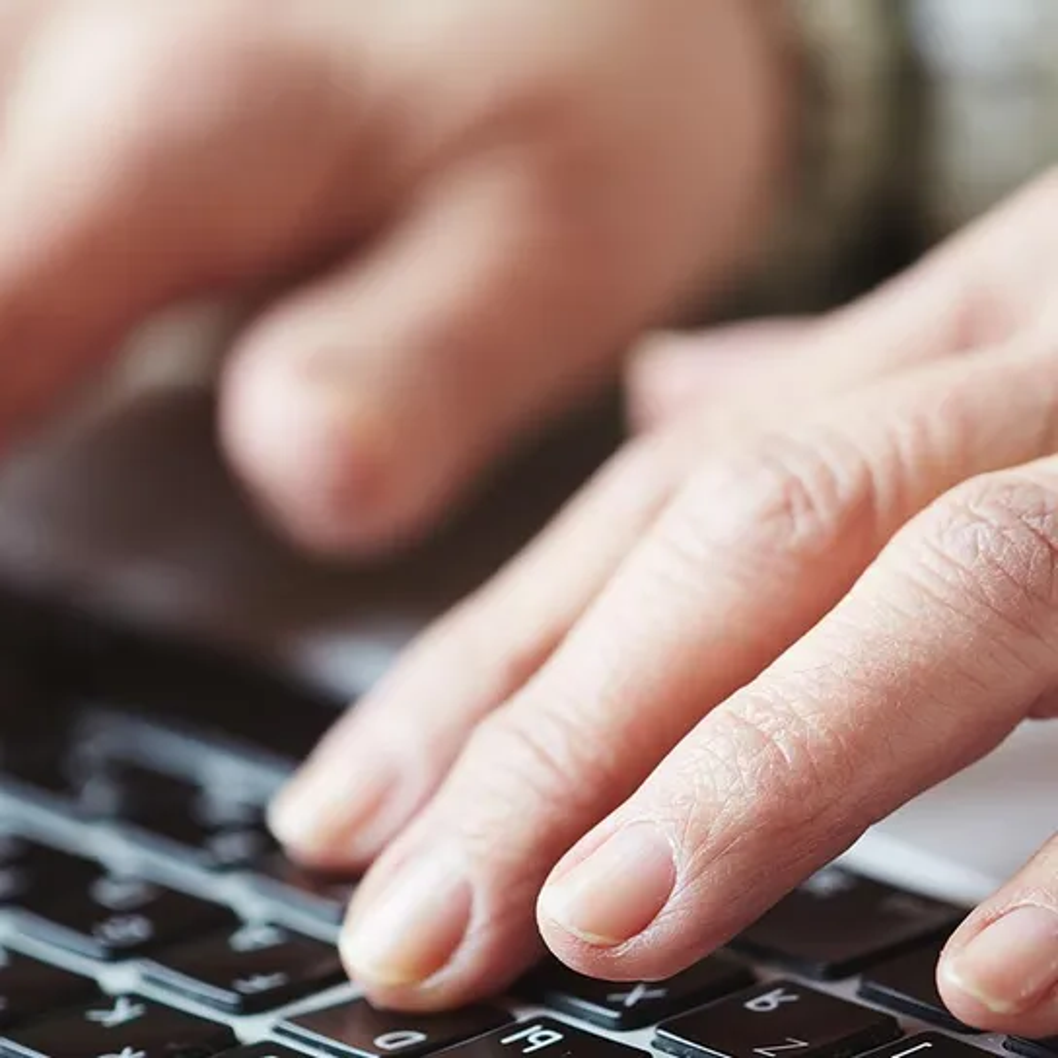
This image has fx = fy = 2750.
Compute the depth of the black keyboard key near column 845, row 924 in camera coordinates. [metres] approximately 0.242 metres
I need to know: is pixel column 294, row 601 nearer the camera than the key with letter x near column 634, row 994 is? no
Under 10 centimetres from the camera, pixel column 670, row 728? no
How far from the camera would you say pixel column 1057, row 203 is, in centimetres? approximately 29.7 centimetres
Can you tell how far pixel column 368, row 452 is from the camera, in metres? approximately 0.326 metres
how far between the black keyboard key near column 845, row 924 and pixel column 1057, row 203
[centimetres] approximately 9.4 centimetres
